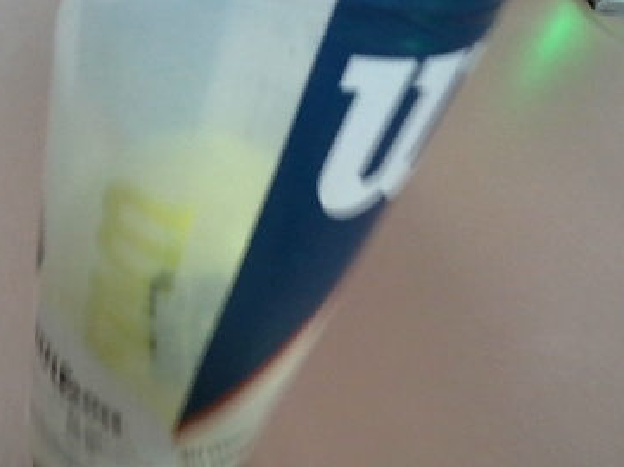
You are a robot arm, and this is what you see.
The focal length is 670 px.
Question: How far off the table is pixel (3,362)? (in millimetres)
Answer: 0 mm

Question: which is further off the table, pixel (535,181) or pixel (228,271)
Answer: pixel (228,271)

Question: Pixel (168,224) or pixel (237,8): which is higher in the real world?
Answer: pixel (237,8)

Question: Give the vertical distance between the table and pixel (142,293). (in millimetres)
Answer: 128 mm

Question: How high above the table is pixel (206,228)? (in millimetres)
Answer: 148 mm

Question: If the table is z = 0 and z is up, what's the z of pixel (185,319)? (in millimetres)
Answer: 125 mm

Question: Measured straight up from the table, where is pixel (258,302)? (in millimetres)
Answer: 132 mm

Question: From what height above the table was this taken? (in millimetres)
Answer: 231 mm

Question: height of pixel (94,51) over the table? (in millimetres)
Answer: 170 mm

